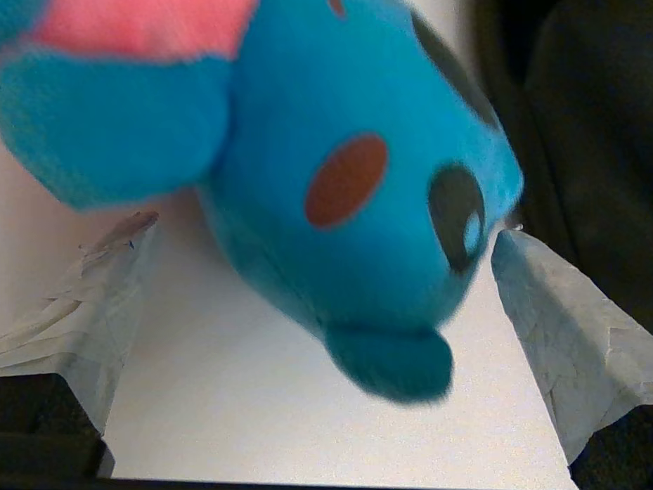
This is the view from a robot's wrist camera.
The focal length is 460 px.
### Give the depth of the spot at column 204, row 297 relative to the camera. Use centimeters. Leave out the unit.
16.0

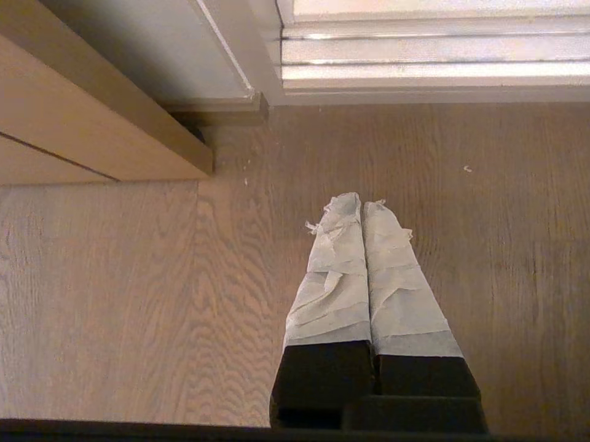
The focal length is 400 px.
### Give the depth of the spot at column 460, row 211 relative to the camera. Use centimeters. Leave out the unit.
61.2

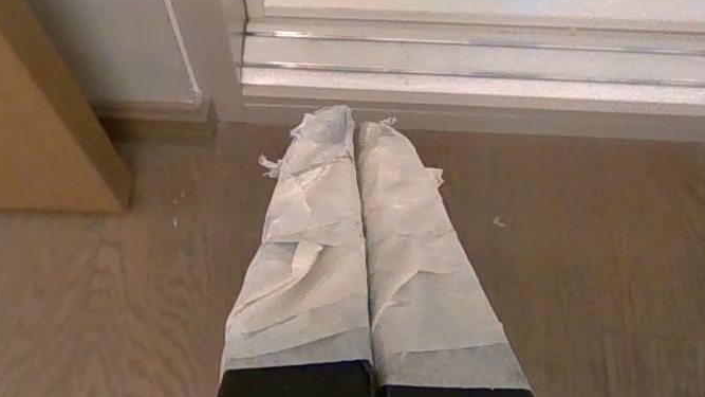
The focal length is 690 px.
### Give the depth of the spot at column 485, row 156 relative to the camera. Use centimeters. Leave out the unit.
80.7

